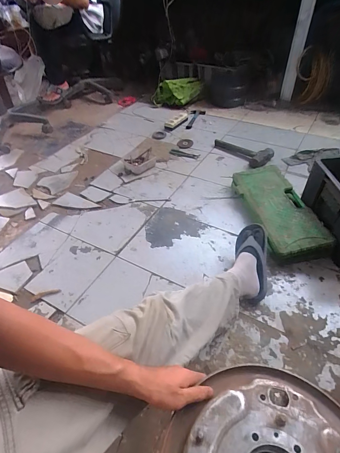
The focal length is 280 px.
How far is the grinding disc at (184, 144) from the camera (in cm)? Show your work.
Opposite edges: (176, 144), (193, 144)
Real span across the line of sight ≈ 9.6 cm
Apparent span = 193 − 176 = 17 px
Distance from the camera = focal length × real span ÷ apparent span = 280 × 9.6 ÷ 17 = 158.1 cm
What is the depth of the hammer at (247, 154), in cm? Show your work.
Opposite edges: (214, 146), (273, 155)
Real span across the line of sight ≈ 32.4 cm
Apparent span = √((273 − 214)² + (155 − 146)²) = 60 px
Distance from the camera = focal length × real span ÷ apparent span = 280 × 32.4 ÷ 60 = 151.2 cm
